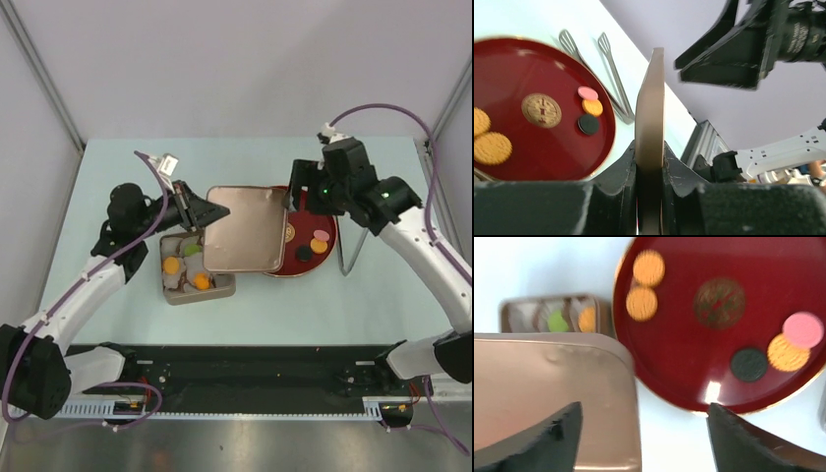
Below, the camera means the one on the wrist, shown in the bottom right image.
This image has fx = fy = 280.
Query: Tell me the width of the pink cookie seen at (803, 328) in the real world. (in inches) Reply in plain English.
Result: A grasp on the pink cookie seen at (803, 328) requires a jaw opening of about 1.8 in.
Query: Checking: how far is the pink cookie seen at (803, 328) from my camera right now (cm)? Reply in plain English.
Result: The depth of the pink cookie seen at (803, 328) is 32.8 cm.
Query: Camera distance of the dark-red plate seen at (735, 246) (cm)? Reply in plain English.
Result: The dark-red plate seen at (735, 246) lies at roughly 36.2 cm from the camera.
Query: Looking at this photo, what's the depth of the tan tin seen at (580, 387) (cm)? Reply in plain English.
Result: The depth of the tan tin seen at (580, 387) is 18.0 cm.
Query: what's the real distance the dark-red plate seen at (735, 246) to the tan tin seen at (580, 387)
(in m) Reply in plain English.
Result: The distance from the dark-red plate seen at (735, 246) to the tan tin seen at (580, 387) is 0.301 m.
